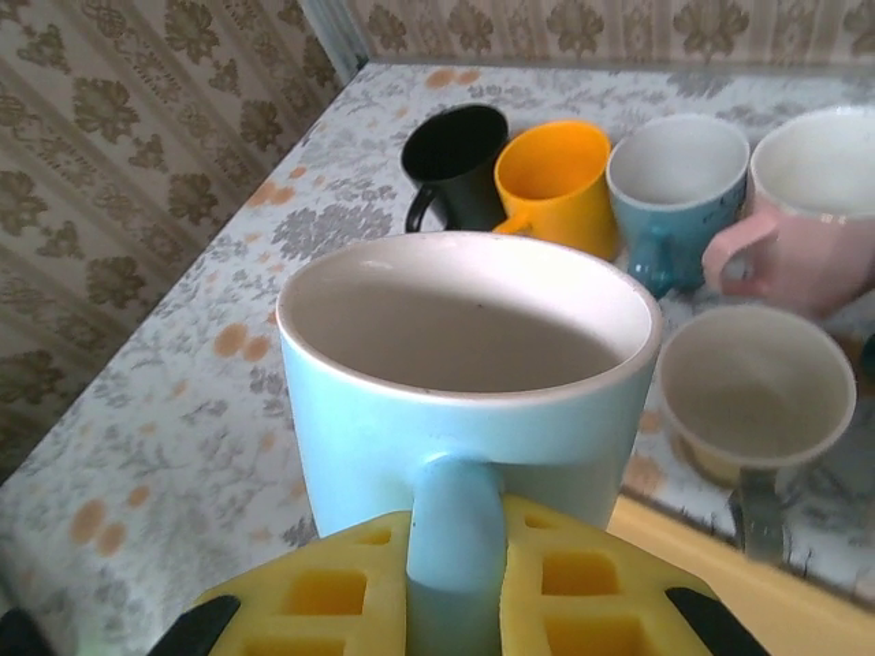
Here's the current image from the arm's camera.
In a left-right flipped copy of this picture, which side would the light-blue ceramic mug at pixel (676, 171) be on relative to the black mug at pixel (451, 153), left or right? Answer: left
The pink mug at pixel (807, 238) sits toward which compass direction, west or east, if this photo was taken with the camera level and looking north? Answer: east
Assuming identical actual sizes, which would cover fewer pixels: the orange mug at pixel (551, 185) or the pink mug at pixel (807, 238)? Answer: the orange mug
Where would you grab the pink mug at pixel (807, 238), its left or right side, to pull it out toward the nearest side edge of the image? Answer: right
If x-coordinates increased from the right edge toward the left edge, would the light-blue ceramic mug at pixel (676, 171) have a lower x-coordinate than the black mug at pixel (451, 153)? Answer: yes
